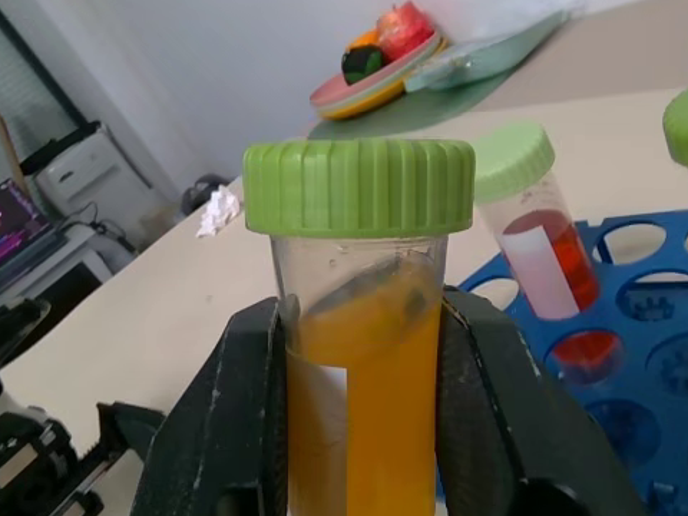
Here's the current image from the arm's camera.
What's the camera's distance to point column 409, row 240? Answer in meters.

Approximately 0.075 metres.

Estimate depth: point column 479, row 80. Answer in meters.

Roughly 0.666 metres.

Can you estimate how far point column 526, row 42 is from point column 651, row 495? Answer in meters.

Just about 0.580 metres.

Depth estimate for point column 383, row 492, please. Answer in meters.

0.081 metres or so.

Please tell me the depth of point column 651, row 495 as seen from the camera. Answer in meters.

0.154 metres or so.

